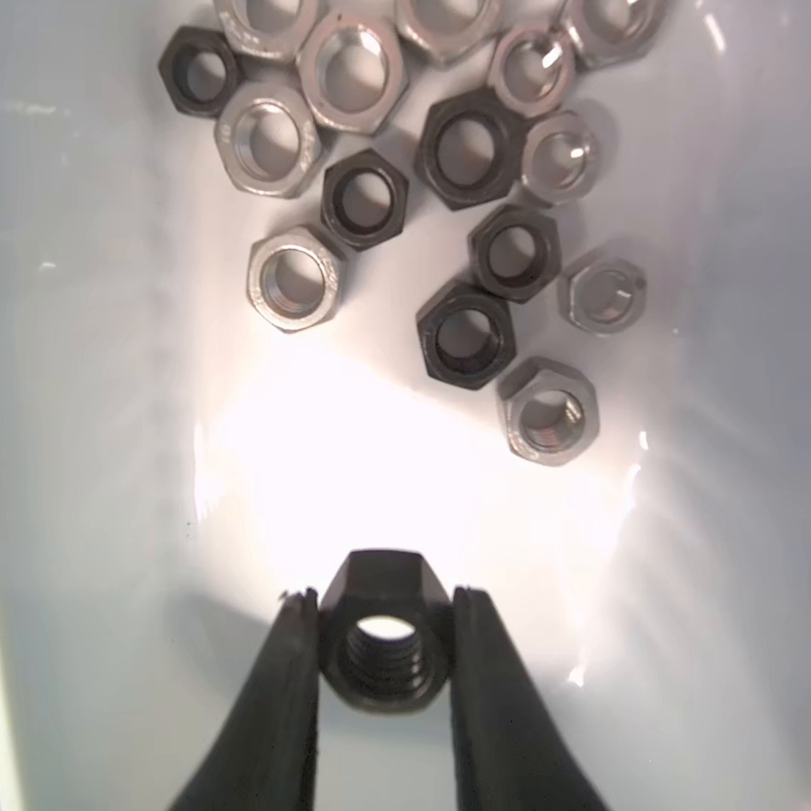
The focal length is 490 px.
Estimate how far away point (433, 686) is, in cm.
8.7
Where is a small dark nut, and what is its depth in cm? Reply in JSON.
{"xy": [519, 285], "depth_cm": 12.4}
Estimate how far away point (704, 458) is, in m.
0.133
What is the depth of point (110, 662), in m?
0.128
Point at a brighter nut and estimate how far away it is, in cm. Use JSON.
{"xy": [548, 404], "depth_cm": 13.3}
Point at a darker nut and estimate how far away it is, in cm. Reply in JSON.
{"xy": [387, 669], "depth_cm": 9.1}
